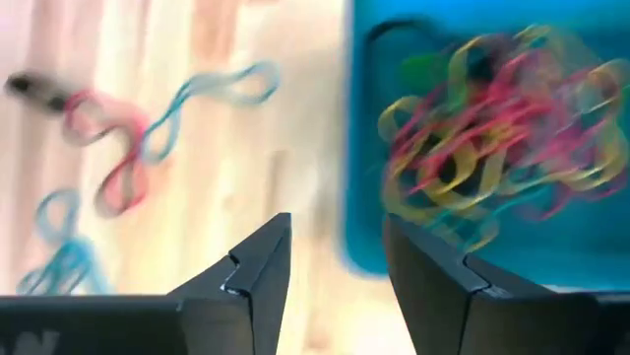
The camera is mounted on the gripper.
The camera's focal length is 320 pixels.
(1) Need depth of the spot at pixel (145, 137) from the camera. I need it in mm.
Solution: About 284 millimeters
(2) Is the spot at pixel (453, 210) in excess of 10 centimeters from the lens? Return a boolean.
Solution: True
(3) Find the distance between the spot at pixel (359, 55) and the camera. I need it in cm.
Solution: About 25.8 centimeters
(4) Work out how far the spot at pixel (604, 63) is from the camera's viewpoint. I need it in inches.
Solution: About 9.0 inches
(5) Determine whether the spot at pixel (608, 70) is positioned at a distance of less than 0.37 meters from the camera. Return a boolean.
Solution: True
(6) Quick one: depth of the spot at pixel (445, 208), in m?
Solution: About 0.228 meters
